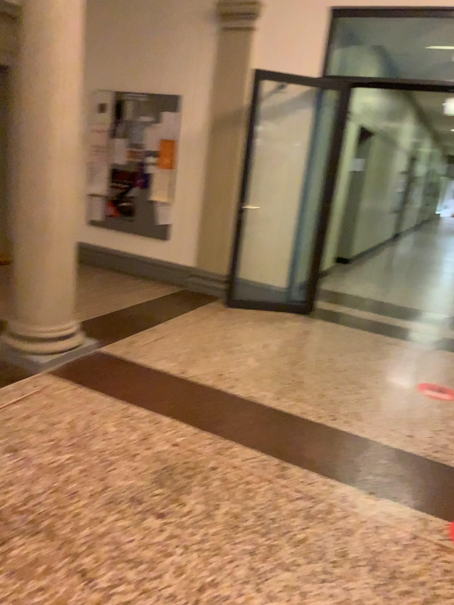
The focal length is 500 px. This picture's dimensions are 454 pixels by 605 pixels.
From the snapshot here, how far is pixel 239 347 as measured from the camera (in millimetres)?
4070

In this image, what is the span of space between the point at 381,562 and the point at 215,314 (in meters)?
3.11

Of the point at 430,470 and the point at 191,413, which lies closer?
the point at 430,470

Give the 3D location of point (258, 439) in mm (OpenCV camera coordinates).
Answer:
(171, 777, 2727)

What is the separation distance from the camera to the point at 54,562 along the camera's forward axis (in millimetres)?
1752

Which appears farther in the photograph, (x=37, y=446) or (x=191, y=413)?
(x=191, y=413)

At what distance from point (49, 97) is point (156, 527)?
8.00 feet

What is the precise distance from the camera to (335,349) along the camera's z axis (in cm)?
430

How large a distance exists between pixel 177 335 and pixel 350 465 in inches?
77.3

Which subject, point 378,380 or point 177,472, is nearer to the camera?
point 177,472

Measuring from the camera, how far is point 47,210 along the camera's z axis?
3.12m

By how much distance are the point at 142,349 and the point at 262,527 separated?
77.3 inches

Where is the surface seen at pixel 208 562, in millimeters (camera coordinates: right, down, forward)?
(-65, 966, 1828)

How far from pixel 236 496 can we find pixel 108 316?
8.30 ft

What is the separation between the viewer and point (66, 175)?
3139mm

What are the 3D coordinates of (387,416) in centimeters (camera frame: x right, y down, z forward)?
(102, 76, 320)

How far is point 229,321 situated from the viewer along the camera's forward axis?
469 cm

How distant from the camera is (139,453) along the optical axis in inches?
96.7

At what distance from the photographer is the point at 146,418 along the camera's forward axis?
280 centimetres

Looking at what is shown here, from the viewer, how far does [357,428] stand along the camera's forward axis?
9.84 ft

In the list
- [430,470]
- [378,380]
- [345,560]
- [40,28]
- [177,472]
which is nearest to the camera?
[345,560]

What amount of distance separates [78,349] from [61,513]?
5.53 feet

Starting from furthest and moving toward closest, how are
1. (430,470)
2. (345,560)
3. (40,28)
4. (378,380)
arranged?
(378,380) → (40,28) → (430,470) → (345,560)
